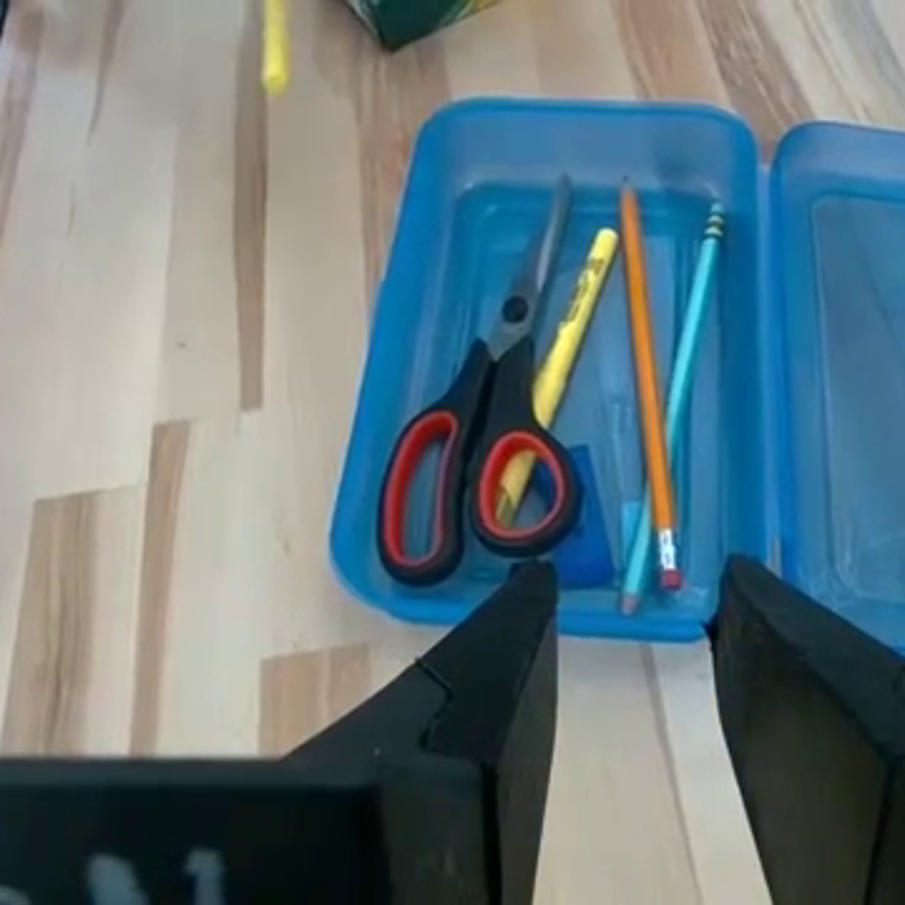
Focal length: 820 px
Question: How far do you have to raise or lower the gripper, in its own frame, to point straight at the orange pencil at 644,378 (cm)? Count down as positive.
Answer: 2.6

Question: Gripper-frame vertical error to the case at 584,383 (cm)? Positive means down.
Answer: 3.0

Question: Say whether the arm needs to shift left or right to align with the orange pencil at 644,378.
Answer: right

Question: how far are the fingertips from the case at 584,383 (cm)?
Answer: 21.7

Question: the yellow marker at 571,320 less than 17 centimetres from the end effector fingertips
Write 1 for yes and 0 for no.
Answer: 0

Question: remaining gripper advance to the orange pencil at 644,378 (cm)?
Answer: 20.7

